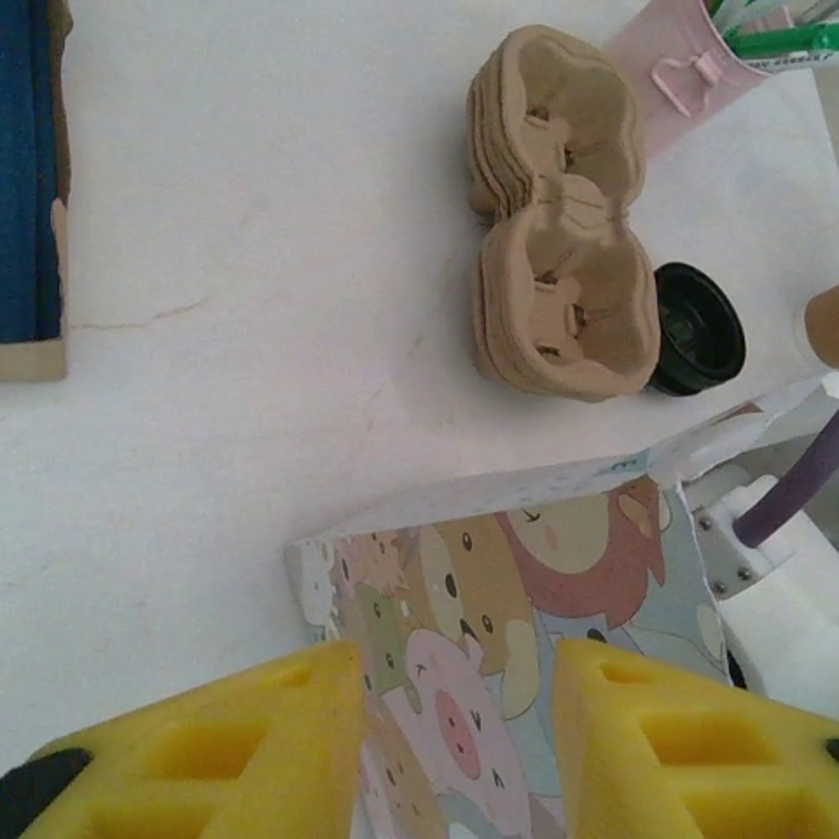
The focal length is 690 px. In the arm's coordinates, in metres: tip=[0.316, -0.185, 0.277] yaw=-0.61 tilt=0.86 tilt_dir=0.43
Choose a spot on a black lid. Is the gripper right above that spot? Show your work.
Black lid: pixel (701, 357)
Where the gripper would land: (169, 628)
Error right in the image: about 0.332 m
Error up in the image: about 0.176 m
Image right, in the arm's axes = (cos(yaw), sin(yaw)) = (cos(-0.61), sin(-0.61)) = (0.820, -0.573)
Image up, in the arm's axes = (-sin(yaw), cos(yaw)) = (0.573, 0.820)
Move = error right * image right + error up * image up = 0.332 * (0.820, -0.573) + 0.176 * (0.573, 0.820) = (0.373, -0.046) m
Target = tip + move = (0.316, -0.185) + (0.373, -0.046) = (0.689, -0.231) m
Length of the move = sqrt(0.373^2 + (-0.046)^2) = 0.376 m
Lined up (within 0.02 m)? 0.376 >= 0.02, so no
